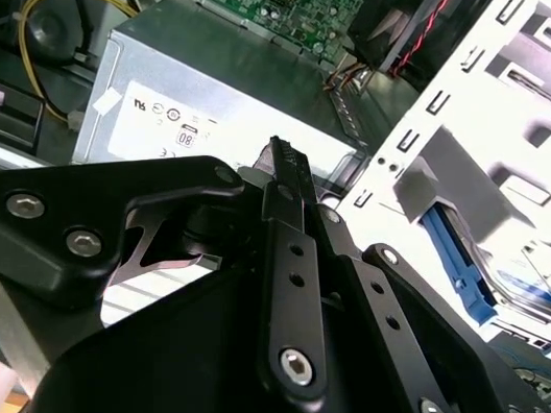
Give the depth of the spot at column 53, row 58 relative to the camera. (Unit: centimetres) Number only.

32.5

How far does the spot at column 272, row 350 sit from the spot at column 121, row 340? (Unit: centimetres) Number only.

2.3

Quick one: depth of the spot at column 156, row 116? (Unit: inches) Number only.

8.0

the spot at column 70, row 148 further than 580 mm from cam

no

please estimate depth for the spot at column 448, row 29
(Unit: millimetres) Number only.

181

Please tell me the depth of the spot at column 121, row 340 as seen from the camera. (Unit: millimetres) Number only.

63

